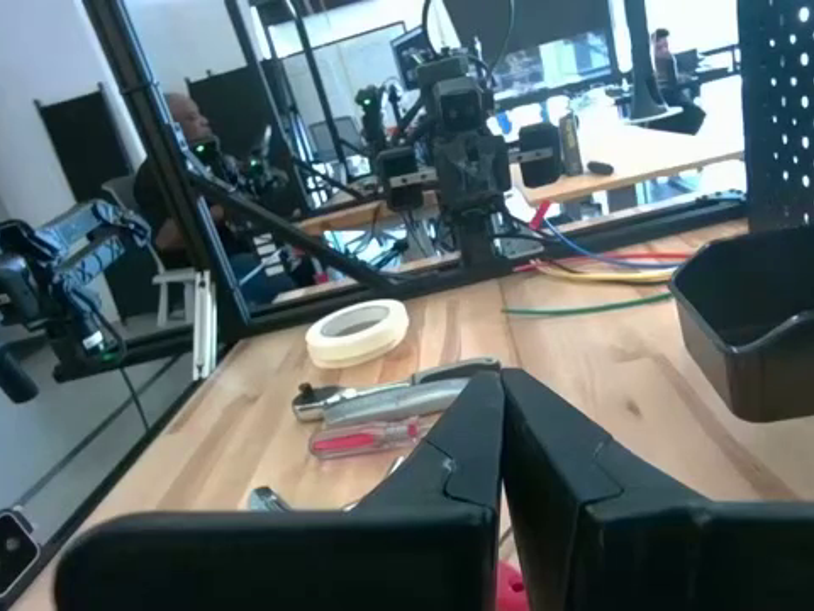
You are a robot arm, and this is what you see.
**What's the approach-axis offset to the screwdriver at [341, 442] from the fingertips? I need it in cm.**
27.0 cm

**gripper cam: up or down to line up with the screwdriver at [341, 442]?**
down

**Could you work out how far sideways the hand has to go to line up with the screwdriver at [341, 442]? I need it in cm.**
left by 10.8 cm

